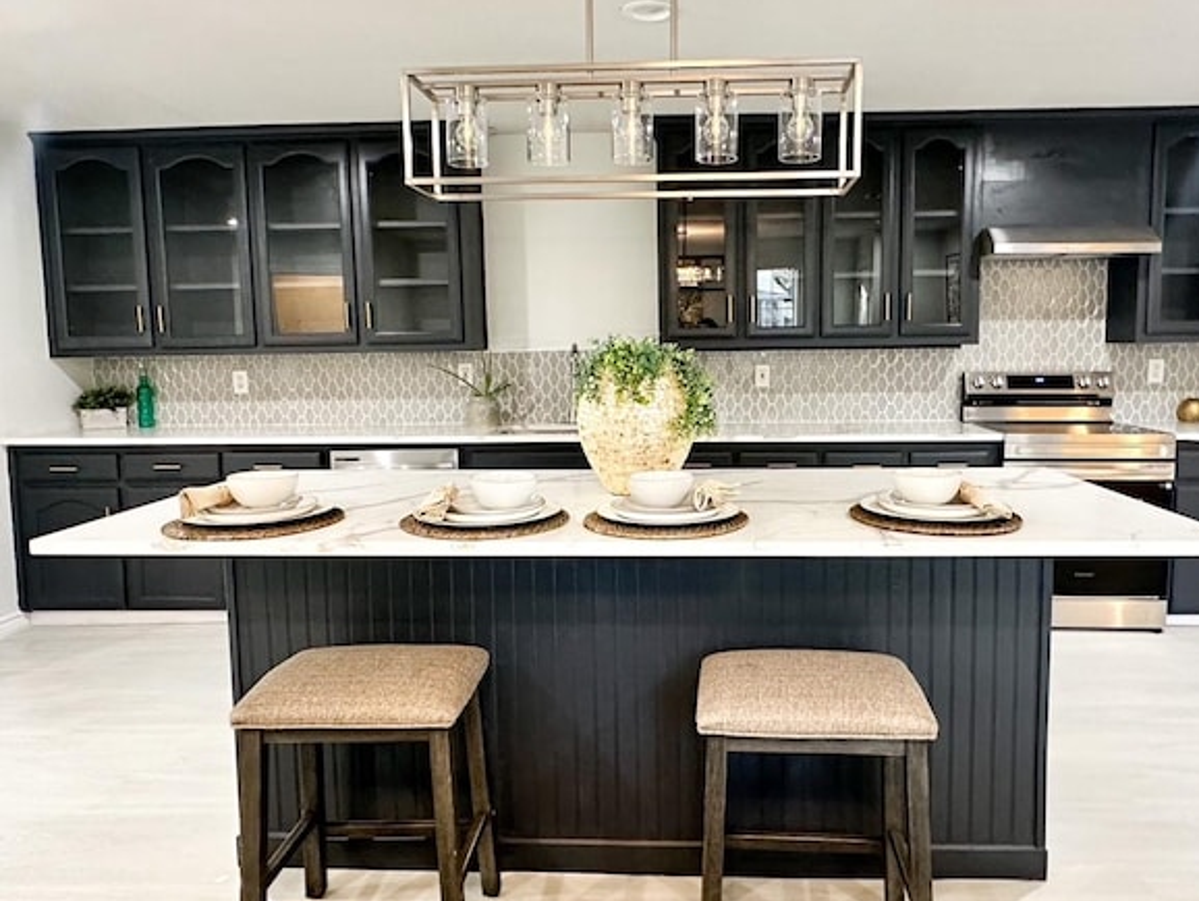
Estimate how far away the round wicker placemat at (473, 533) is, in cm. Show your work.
Endpoints: (400, 529), (566, 522)
Physical span ≈ 34.6 cm
Span in pixels = √((566 − 400)² + (529 − 522)²) = 166 px
Focal length ≈ 840 px
Distance = focal length × physical span / span in pixels = 840 × 34.6 / 166 = 175.1 cm
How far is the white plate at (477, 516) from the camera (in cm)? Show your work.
Endpoints: (419, 522), (562, 509)
Physical span ≈ 30.7 cm
Span in pixels = √((562 − 419)² + (522 − 509)²) = 144 px
Distance = focal length × physical span / span in pixels = 840 × 30.7 / 144 = 179.1 cm
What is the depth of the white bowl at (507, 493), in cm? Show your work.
Endpoints: (470, 489), (537, 486)
Physical span ≈ 14.7 cm
Span in pixels = √((537 − 470)² + (489 − 486)²) = 67 px
Distance = focal length × physical span / span in pixels = 840 × 14.7 / 67 = 184.3 cm
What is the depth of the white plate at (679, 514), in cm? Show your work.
Endpoints: (595, 509), (740, 513)
Physical span ≈ 30.6 cm
Span in pixels = √((740 − 595)² + (513 − 509)²) = 145 px
Distance = focal length × physical span / span in pixels = 840 × 30.6 / 145 = 177.3 cm
